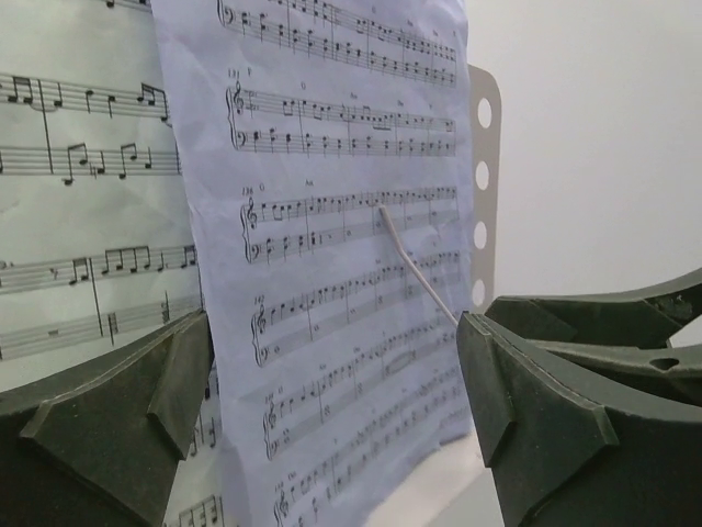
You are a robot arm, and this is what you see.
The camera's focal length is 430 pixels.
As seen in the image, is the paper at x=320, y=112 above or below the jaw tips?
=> above
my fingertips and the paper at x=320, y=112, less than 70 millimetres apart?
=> no
